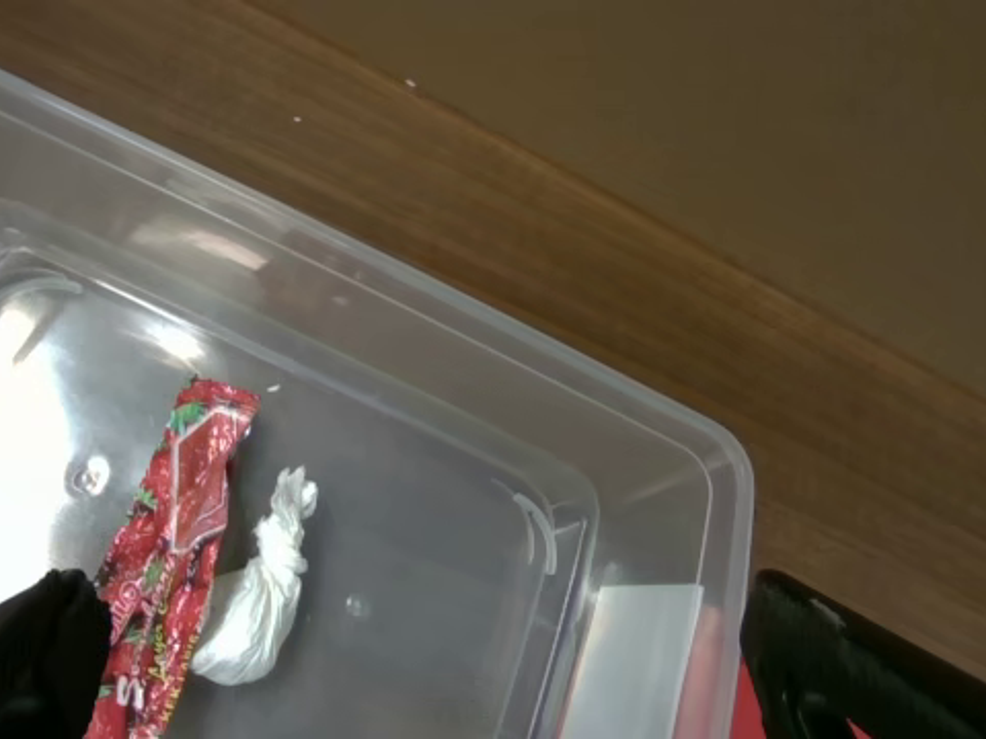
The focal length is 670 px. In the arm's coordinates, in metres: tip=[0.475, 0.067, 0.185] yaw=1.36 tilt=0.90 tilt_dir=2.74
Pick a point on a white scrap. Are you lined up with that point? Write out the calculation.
White scrap: at (257, 604)
Going straight down, the gripper lands at: (309, 647)
Offset right in the picture ≈ -0.022 m
Offset up in the picture ≈ 0.014 m
Picture right, in the arm's axes = (cos(yaw), sin(yaw)) = (cos(1.36), sin(1.36)) = (0.209, 0.978)
Picture up, in the arm's axes = (-sin(yaw), cos(yaw)) = (-0.978, 0.209)
Move = offset right × picture right + offset up × picture up = -0.022 × (0.209, 0.978) + 0.014 × (-0.978, 0.209) = (-0.018, -0.019) m
New position = tip + move = (0.475, 0.067) + (-0.018, -0.019) = (0.457, 0.048) m
Length of the move = √((-0.018)² + (-0.019)²) = 0.026 m
Lined up (within 0.02 m)? 0.026 ≥ 0.02, so no
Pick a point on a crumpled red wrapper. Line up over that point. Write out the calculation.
Crumpled red wrapper: at (179, 522)
Going straight down, the gripper lands at: (309, 647)
Offset right in the picture ≈ -0.054 m
Offset up in the picture ≈ 0.042 m
Picture right, in the arm's axes = (cos(yaw), sin(yaw)) = (cos(1.36), sin(1.36)) = (0.209, 0.978)
Picture up, in the arm's axes = (-sin(yaw), cos(yaw)) = (-0.978, 0.209)
Move = offset right × picture right + offset up × picture up = -0.054 × (0.209, 0.978) + 0.042 × (-0.978, 0.209) = (-0.052, -0.044) m
New position = tip + move = (0.475, 0.067) + (-0.052, -0.044) = (0.423, 0.023) m
Length of the move = √((-0.052)² + (-0.044)²) = 0.068 m
Already lined up (within 0.02 m)? 0.068 ≥ 0.02, so no
